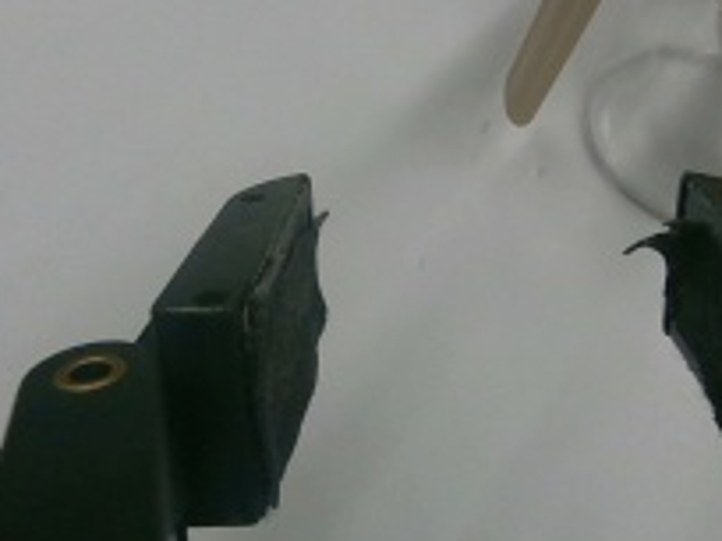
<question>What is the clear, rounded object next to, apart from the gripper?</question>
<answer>a tan stick-like object</answer>
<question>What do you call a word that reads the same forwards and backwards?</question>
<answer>a palindrome</answer>
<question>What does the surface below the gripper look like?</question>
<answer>a plain, pale white or grey surface</answer>
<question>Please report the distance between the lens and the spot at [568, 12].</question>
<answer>189 mm</answer>
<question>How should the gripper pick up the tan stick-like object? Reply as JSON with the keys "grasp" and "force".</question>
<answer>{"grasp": "close the jaws across its narrow width", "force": "gentle but firm"}</answer>
